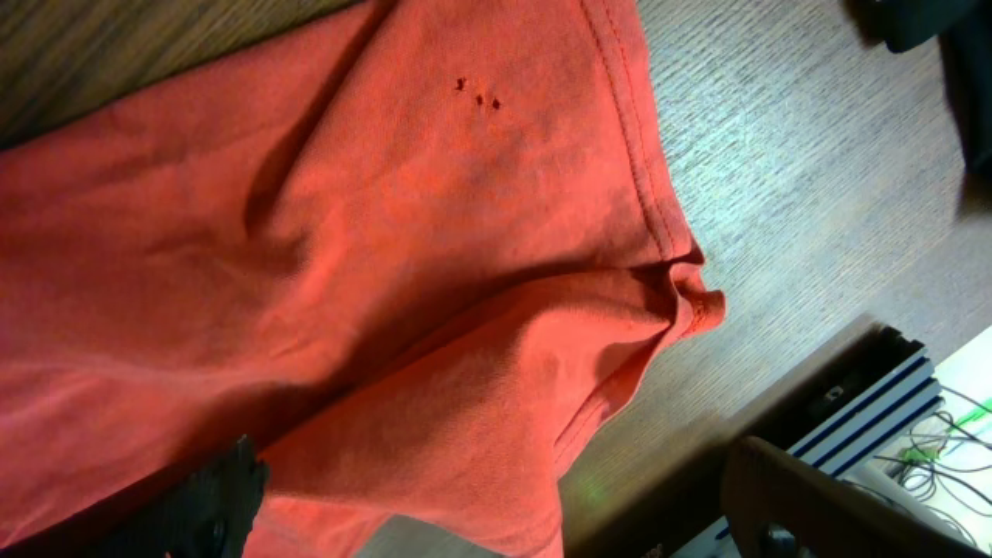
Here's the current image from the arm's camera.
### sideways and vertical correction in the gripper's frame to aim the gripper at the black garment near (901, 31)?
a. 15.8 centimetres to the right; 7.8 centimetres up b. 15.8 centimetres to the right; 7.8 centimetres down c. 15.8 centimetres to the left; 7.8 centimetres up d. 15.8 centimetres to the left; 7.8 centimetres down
a. 15.8 centimetres to the right; 7.8 centimetres up

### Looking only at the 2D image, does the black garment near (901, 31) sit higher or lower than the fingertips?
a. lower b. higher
b. higher

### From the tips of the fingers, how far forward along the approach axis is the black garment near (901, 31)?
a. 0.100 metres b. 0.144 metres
b. 0.144 metres

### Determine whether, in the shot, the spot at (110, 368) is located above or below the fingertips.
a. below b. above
b. above

